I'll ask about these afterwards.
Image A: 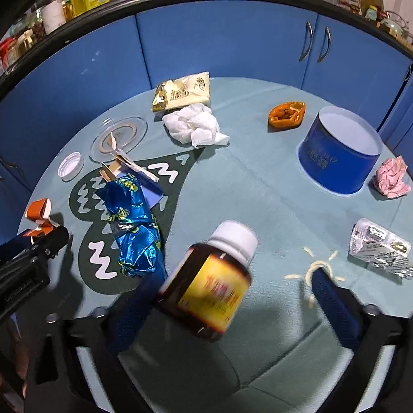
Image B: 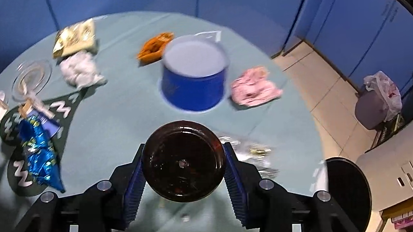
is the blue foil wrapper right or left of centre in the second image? left
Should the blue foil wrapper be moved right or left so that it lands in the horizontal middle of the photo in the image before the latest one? right
